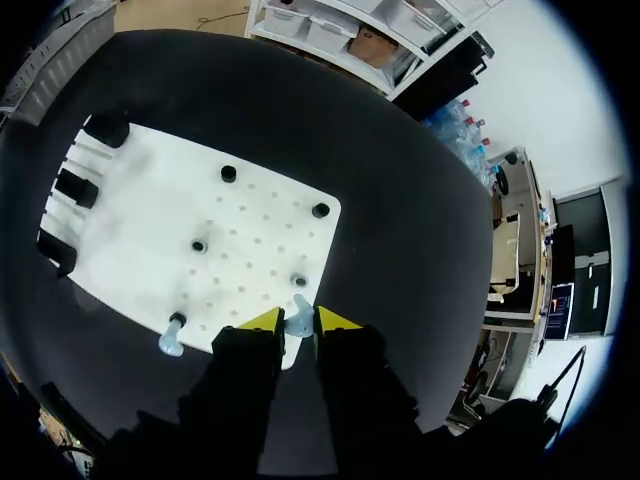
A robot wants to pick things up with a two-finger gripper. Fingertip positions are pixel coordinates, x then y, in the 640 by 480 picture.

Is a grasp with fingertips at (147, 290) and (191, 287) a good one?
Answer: No

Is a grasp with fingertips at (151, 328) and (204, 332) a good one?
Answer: Yes

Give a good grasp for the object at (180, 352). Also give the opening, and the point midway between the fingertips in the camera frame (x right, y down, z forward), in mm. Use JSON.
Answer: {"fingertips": [[156, 328], [199, 331]], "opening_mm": 36, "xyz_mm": [-96, 71, 122]}

